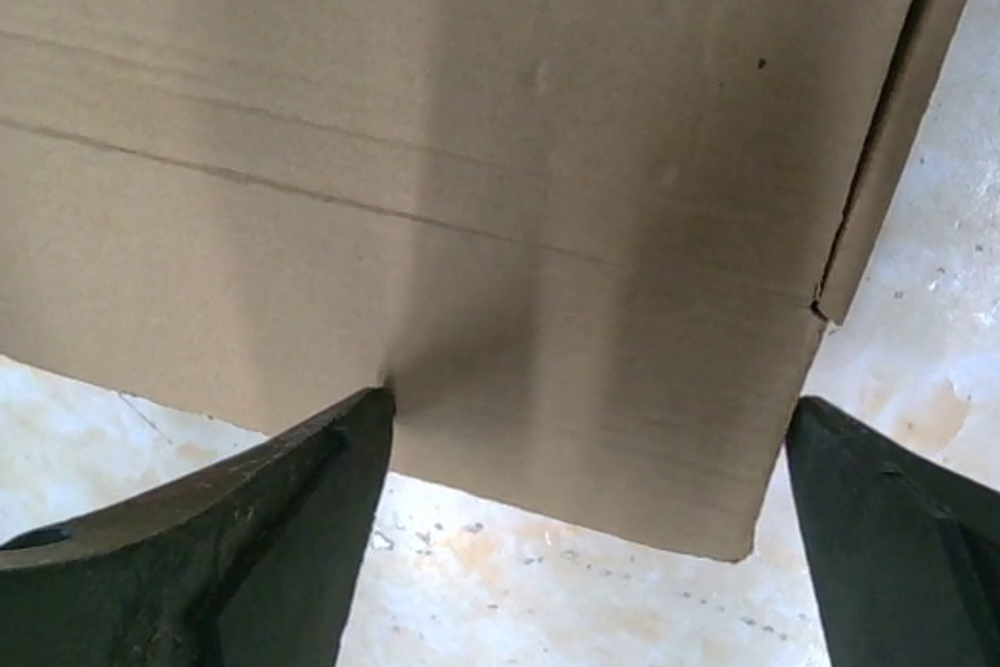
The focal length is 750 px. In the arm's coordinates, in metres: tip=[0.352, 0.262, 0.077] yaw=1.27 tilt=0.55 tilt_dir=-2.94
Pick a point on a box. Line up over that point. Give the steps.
Box: at (524, 134)
Spot straight below the gripper: (579, 413)
Offset right in the image ≈ -0.006 m
Offset up in the image ≈ 0.057 m
Image right, in the arm's axes = (cos(yaw), sin(yaw)) = (cos(1.27), sin(1.27)) = (0.296, 0.955)
Image up, in the arm's axes = (-sin(yaw), cos(yaw)) = (-0.955, 0.296)
Move = offset right * image right + offset up * image up = -0.006 * (0.296, 0.955) + 0.057 * (-0.955, 0.296) = (-0.056, 0.011) m
New position = tip + move = (0.352, 0.262) + (-0.056, 0.011) = (0.296, 0.273) m
Distance to move = sqrt((-0.056)^2 + 0.011^2) = 0.057 m
Already lined up (within 0.02 m)? 0.057 >= 0.02, so no
